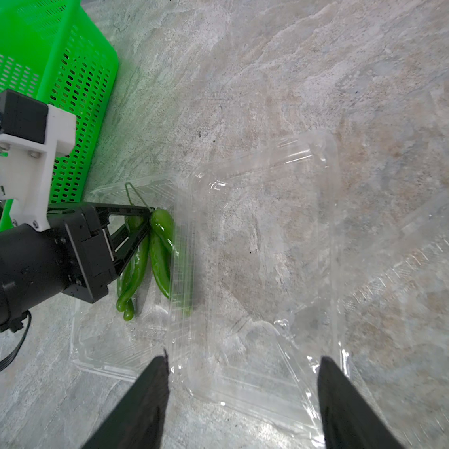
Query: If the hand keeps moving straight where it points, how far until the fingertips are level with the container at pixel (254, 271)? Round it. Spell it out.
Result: six inches
